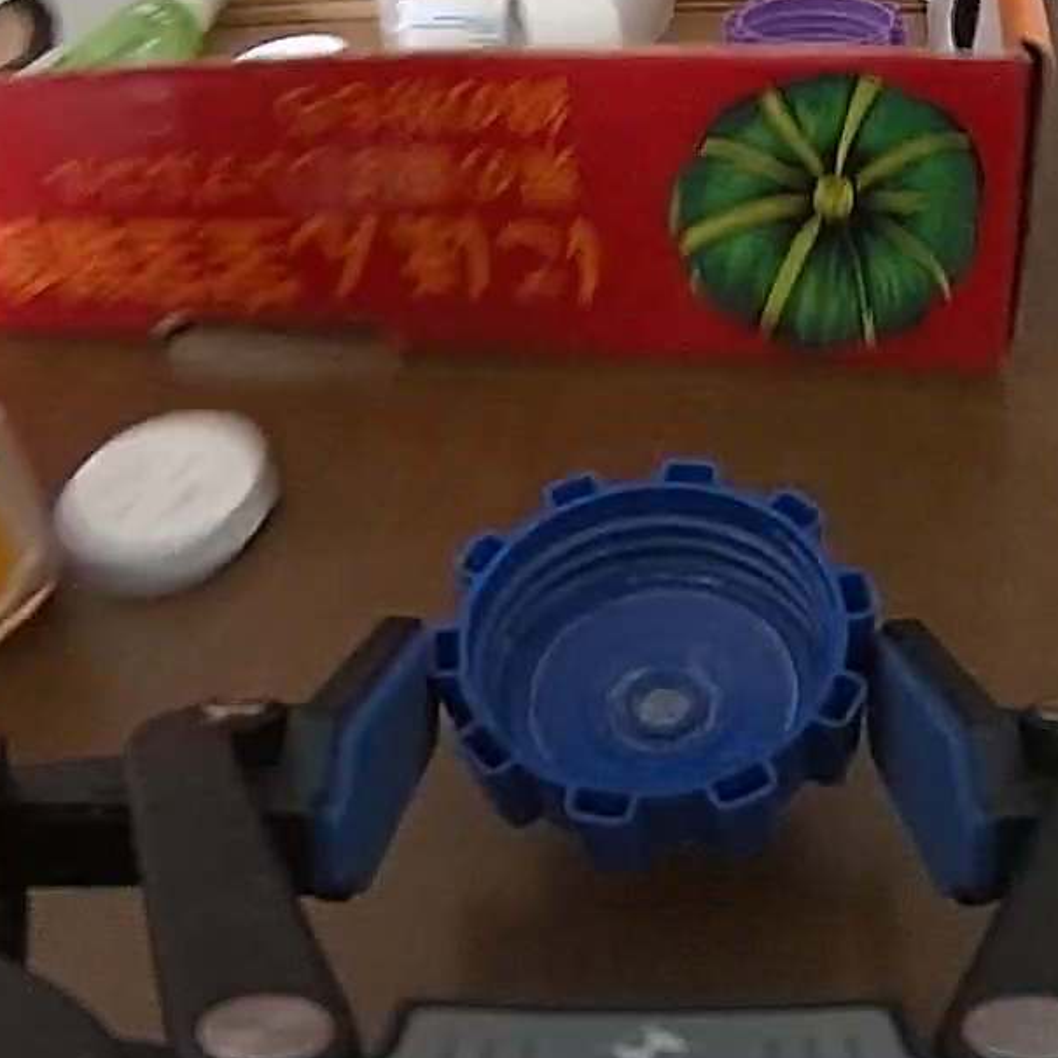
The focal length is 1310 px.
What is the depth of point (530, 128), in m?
0.241
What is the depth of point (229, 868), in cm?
7.2
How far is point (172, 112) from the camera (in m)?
0.251
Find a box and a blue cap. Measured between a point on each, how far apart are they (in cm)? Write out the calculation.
Box: pixel (390, 254), depth ≈ 26.4 cm
Blue cap: pixel (653, 656), depth ≈ 13.7 cm
Offset across the image ≈ 7.5 cm
Depth offset = 26.4 - 13.7 = 12.7 cm
Total distance = √(offset across the image² + depth offset²) = √(7.5² + 12.7²) = 14.7 cm
